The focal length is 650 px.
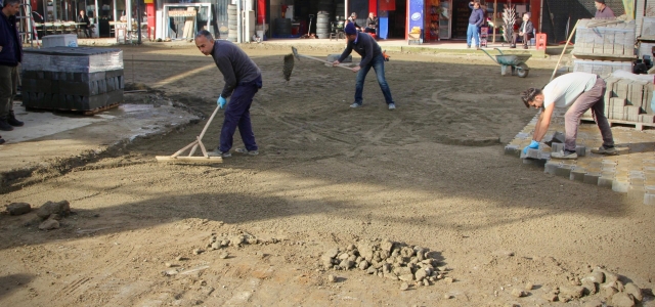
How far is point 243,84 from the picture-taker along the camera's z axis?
8.26m

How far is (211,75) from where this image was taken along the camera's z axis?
14.8 metres

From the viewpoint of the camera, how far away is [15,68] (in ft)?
29.9

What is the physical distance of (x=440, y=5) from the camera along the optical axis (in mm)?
25844

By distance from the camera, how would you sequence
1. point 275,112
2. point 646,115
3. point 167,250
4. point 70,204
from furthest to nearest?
point 275,112
point 646,115
point 70,204
point 167,250

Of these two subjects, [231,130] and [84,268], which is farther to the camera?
[231,130]

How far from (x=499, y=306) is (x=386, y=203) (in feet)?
7.71

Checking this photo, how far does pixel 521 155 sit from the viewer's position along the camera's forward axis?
325 inches

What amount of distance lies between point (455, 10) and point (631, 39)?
53.6ft

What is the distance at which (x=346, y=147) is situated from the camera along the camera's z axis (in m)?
9.12

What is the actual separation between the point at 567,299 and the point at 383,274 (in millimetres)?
1293

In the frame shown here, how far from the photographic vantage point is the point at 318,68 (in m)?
16.3

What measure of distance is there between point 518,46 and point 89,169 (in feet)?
59.4

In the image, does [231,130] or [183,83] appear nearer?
[231,130]

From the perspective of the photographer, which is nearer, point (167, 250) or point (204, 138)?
point (167, 250)

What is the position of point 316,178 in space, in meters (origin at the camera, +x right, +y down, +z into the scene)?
(-0.12, 0.29, 7.47)

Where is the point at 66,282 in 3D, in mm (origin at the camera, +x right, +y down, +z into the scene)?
(-1865, 923, 4641)

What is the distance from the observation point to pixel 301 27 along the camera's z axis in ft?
93.7

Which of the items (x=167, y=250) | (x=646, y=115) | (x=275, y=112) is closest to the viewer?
(x=167, y=250)

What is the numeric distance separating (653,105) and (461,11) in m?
19.2

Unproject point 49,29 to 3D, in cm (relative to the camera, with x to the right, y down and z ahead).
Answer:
(-1196, -535, 2802)

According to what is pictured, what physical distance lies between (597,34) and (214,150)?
666cm

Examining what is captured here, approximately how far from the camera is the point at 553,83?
7773mm
